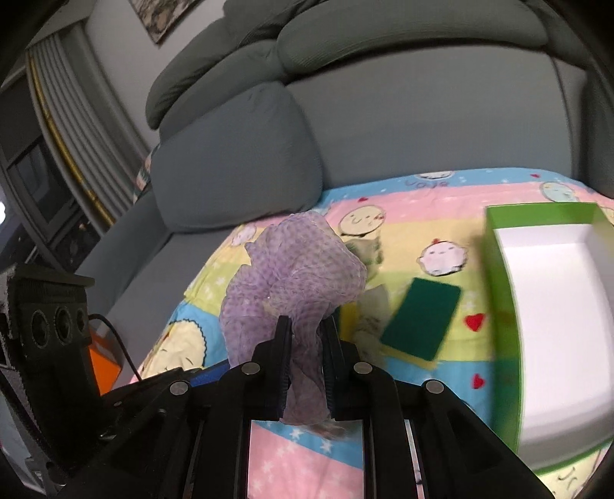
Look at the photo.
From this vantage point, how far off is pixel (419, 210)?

About 387 millimetres.

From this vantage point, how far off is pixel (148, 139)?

About 1180 millimetres.

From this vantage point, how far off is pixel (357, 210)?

About 475 millimetres.

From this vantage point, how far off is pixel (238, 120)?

About 462 millimetres.

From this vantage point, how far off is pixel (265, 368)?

About 80 millimetres.

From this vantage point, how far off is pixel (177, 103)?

About 650 millimetres.

